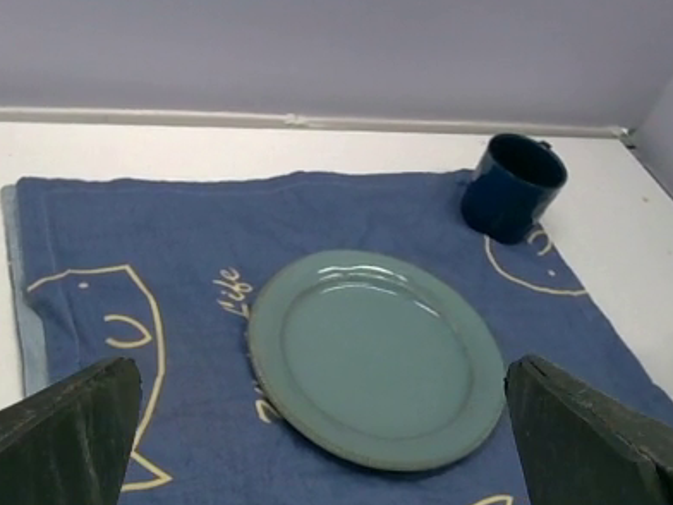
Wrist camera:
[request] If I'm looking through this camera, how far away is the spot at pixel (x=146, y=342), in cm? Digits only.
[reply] 50.1
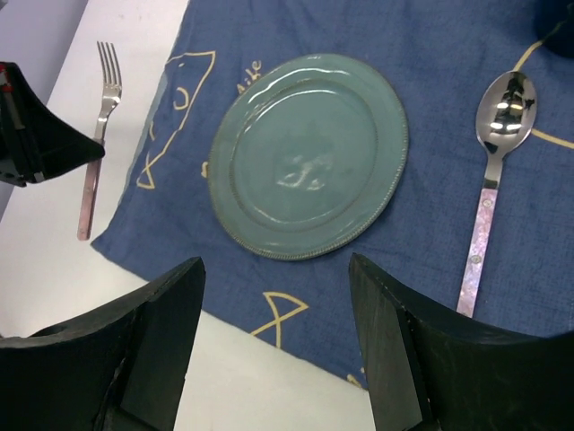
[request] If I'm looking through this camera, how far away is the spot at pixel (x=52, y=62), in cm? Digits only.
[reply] 66.9
